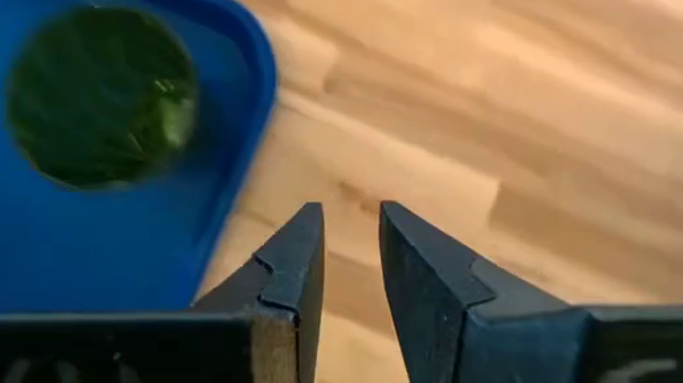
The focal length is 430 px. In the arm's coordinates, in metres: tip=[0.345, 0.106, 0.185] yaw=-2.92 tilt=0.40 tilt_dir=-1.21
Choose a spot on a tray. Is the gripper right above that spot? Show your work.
Tray: at (4, 243)
Spot straight below the gripper: (345, 181)
Error right in the image ≈ -0.248 m
Error up in the image ≈ -0.046 m
Image right, in the arm's axes = (cos(yaw), sin(yaw)) = (cos(-2.92), sin(-2.92)) = (-0.976, -0.220)
Image up, in the arm's axes = (-sin(yaw), cos(yaw)) = (0.220, -0.976)
Move = error right × image right + error up × image up = -0.248 × (-0.976, -0.220) + (-0.046) × (0.220, -0.976) = (0.232, 0.099) m
Target = tip + move = (0.345, 0.106) + (0.232, 0.099) = (0.577, 0.205) m
Length of the move = √(0.232² + 0.099²) = 0.252 m
Lined up (within 0.02 m)? 0.252 ≥ 0.02, so no
